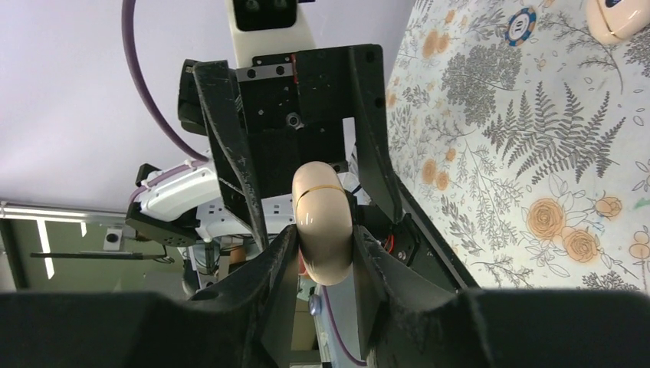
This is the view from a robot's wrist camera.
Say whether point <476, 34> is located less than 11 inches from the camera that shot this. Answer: no
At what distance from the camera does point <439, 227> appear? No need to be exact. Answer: approx. 19 inches
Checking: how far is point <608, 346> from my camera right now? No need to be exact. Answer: approx. 1 inch
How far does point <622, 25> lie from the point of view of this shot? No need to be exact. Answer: approx. 10 inches
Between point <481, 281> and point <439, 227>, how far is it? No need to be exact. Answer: approx. 4 inches
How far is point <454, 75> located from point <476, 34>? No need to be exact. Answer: approx. 2 inches
